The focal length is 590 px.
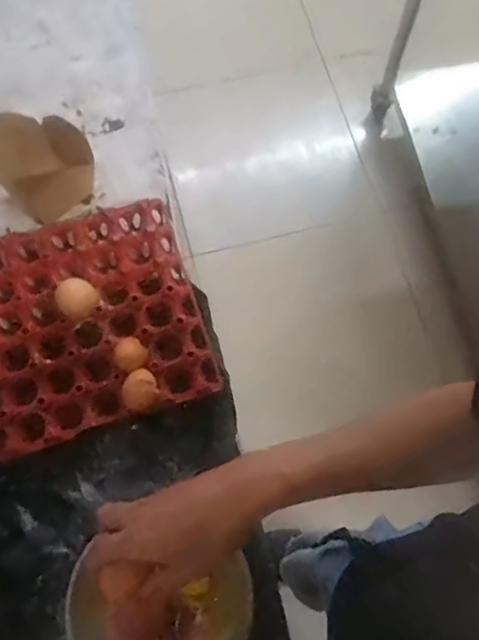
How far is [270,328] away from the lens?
205.4 cm

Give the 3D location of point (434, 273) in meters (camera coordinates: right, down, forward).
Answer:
(0.582, -0.139, 1.723)

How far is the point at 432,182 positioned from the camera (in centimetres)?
178.0

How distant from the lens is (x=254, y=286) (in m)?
2.033

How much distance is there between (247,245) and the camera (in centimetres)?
200.1

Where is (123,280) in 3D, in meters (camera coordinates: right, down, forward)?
(-0.156, -0.054, 0.800)

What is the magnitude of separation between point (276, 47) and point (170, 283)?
168.1 centimetres

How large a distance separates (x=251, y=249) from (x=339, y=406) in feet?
2.045

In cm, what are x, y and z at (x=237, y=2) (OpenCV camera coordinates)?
(-0.7, -115.5, 214.0)

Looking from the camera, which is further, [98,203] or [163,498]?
[98,203]

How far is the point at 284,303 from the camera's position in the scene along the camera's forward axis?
80.16 inches

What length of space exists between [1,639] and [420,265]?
1.449m

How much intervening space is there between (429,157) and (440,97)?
0.577 ft

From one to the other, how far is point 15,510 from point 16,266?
0.315 m

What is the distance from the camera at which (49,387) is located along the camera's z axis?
728 mm

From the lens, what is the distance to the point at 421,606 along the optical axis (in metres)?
0.621

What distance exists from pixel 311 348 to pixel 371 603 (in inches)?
56.75

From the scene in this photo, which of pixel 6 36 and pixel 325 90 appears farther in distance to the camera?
pixel 325 90

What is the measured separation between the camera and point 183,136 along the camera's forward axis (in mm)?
1875

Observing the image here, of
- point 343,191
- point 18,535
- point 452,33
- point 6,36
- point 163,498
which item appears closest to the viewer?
point 163,498

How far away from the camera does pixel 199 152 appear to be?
1.901 meters

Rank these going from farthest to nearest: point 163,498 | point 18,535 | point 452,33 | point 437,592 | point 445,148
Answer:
point 445,148 → point 452,33 → point 18,535 → point 437,592 → point 163,498

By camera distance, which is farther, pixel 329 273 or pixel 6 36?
pixel 329 273
